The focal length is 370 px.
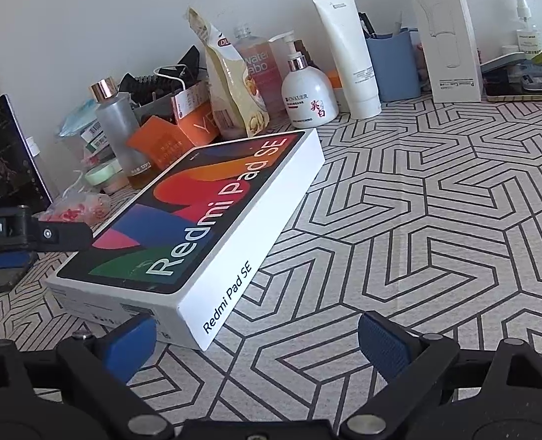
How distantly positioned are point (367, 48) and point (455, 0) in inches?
5.83

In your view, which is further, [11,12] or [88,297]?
[11,12]

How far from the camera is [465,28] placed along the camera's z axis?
1.251 ft

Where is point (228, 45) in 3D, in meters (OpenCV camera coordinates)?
(-0.055, -0.234, 0.457)

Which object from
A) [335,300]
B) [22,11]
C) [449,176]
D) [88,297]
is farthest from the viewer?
[22,11]

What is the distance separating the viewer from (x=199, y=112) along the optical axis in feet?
1.79

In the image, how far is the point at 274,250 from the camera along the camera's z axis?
295 millimetres

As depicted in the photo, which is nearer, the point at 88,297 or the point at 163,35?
the point at 88,297

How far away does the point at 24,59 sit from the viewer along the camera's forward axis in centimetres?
77.9

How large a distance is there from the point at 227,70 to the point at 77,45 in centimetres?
51.8

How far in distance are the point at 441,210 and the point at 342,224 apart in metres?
0.08

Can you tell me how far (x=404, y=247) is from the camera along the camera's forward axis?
0.25 metres

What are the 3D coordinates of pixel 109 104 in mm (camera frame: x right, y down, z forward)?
(-243, -178, 507)

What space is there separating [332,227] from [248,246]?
0.240 ft

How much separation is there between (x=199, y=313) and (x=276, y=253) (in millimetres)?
92

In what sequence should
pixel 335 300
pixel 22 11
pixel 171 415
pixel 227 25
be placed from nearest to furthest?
pixel 171 415
pixel 335 300
pixel 227 25
pixel 22 11

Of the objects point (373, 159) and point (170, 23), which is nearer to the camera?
point (373, 159)

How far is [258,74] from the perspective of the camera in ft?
1.86

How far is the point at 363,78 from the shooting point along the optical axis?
0.47m

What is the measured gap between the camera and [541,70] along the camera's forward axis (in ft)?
1.34

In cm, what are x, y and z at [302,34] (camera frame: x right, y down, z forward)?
(5.6, -31.7, 57.6)

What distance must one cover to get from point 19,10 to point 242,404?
105.9 cm

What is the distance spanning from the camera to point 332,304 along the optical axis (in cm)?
22.5
